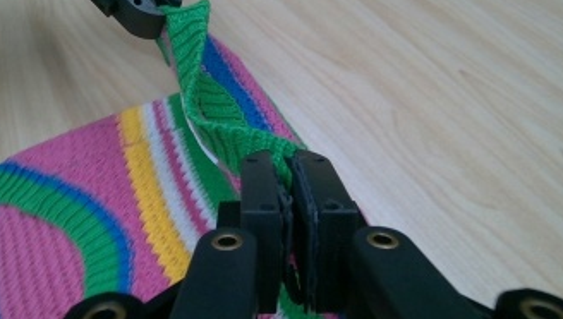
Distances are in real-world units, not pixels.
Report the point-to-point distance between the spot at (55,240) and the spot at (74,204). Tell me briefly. roughly 0.020 m
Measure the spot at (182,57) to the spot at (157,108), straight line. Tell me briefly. Around 0.079 m.
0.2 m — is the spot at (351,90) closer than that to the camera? no
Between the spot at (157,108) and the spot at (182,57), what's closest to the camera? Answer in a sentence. That's the spot at (182,57).
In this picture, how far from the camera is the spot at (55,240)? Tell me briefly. Approximately 0.179 m.
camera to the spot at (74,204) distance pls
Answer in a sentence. It's 0.189 m away.
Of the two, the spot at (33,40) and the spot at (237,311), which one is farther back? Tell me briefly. The spot at (33,40).
